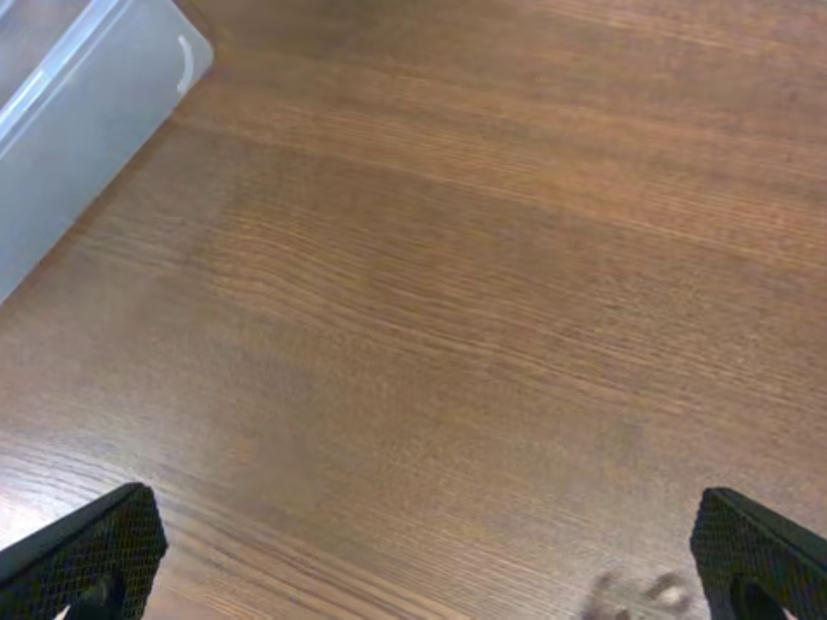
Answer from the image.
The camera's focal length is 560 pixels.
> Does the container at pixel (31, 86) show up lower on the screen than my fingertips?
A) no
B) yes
A
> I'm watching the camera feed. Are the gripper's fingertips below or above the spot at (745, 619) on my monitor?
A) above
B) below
A
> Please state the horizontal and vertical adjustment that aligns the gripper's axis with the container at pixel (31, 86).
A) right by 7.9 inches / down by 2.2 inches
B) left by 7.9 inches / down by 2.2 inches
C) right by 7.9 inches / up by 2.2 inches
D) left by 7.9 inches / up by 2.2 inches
D
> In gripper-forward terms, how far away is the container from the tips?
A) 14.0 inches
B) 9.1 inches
B
